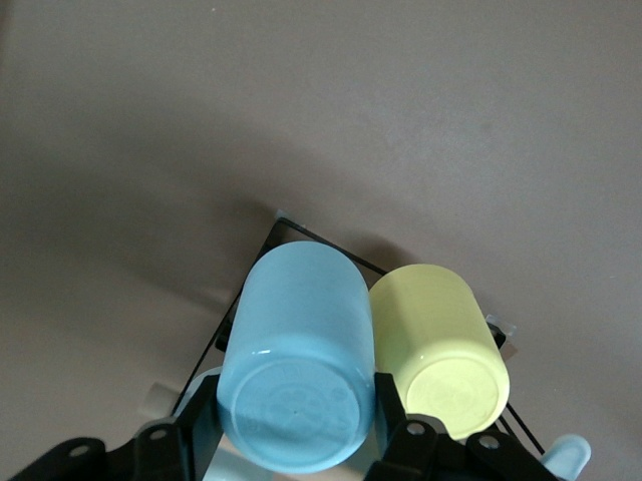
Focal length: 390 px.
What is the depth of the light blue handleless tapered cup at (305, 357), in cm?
14.2
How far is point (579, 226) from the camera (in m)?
0.331
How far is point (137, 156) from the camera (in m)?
0.313
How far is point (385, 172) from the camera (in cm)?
31.8
